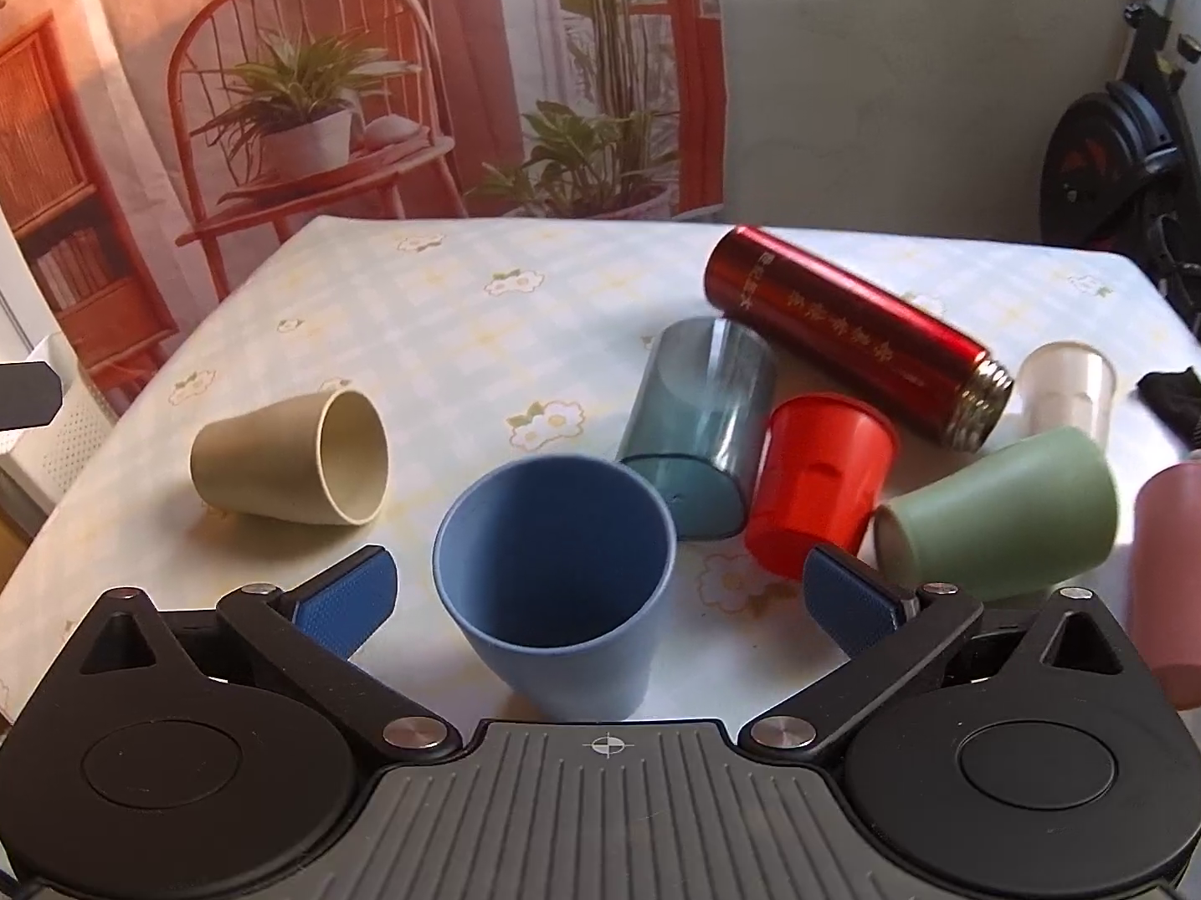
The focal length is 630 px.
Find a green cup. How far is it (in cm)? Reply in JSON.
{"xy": [1027, 519], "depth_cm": 21.1}
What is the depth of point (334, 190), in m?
0.867
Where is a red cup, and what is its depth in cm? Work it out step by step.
Position in the image: (831, 447)
Endpoints: (797, 579), (843, 396)
Size in the image = sqrt((843 - 797)**2 + (579 - 396)**2) = 189 px
Real size ~ 8.4 cm
Distance from the camera = focal length * real size / size in the image = 630 * 8.4 / 189 = 28.0 cm
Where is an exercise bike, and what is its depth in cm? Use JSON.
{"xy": [1120, 186], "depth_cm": 80.1}
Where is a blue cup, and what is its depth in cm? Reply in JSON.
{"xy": [556, 552], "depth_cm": 19.4}
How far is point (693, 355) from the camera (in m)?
0.299
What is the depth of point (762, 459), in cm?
28.3
